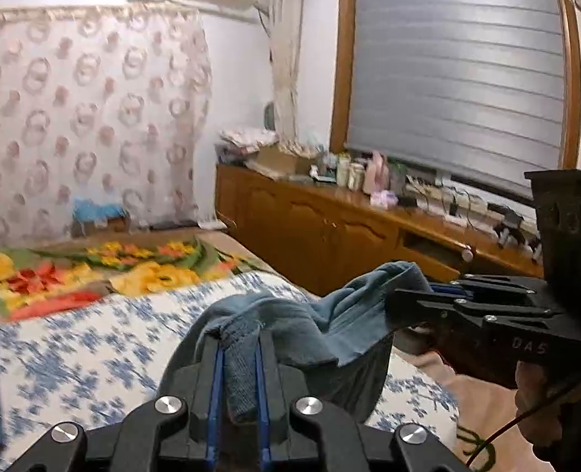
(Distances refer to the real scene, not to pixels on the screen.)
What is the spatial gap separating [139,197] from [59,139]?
67.4 centimetres

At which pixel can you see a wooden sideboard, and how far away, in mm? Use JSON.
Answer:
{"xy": [358, 230], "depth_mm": 1644}

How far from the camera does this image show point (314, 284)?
1.92m

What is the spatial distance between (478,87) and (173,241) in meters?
1.77

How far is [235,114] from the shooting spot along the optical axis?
2.41 metres

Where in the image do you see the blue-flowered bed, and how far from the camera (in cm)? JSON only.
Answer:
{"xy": [95, 356], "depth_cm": 37.2}

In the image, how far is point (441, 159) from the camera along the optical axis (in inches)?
69.18

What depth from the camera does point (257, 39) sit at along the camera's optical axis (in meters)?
2.31

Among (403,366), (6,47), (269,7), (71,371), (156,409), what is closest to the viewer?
(156,409)

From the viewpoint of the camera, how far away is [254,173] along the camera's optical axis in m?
2.15

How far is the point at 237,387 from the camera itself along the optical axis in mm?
103

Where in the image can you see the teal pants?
[303,323]

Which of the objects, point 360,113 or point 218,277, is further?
point 360,113

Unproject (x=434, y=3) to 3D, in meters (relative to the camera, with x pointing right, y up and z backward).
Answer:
(0.891, 1.350, -1.513)

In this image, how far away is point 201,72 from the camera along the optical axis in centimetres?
211.7

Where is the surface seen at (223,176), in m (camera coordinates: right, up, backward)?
(-0.478, 0.436, -2.407)

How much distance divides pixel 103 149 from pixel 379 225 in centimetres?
167.5

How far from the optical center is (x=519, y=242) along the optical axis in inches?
52.05

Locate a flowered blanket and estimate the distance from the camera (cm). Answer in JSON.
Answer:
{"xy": [117, 269], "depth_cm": 119.0}

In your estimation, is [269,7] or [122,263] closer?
[122,263]

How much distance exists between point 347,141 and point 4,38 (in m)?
2.27
